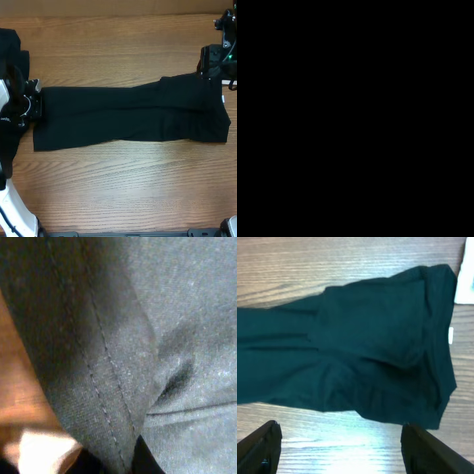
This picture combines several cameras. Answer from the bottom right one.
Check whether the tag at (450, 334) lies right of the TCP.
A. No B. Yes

B.

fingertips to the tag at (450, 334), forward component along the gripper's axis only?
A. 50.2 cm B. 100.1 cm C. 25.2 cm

C.

